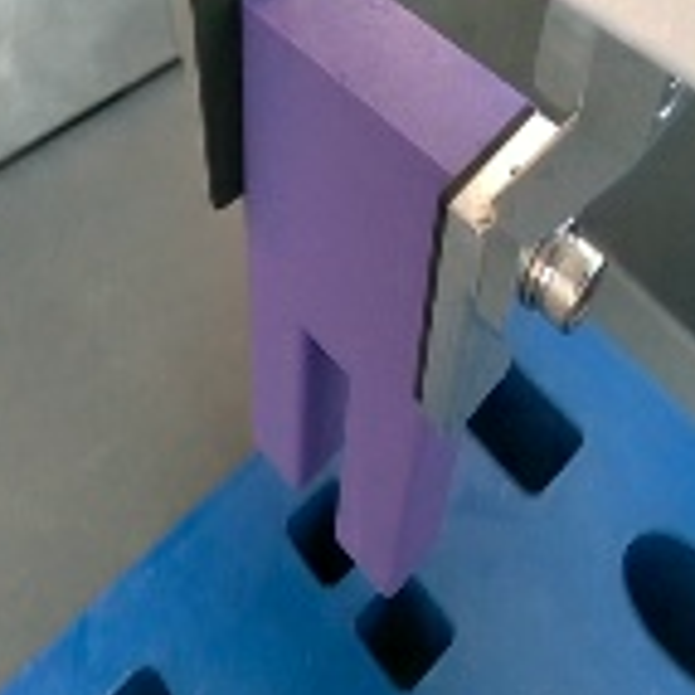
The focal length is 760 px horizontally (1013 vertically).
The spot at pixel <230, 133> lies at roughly 150 mm from the camera.
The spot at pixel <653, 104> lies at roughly 92 mm from the camera.
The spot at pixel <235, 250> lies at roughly 364 mm from the camera.
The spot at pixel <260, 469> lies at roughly 246 mm from the camera.
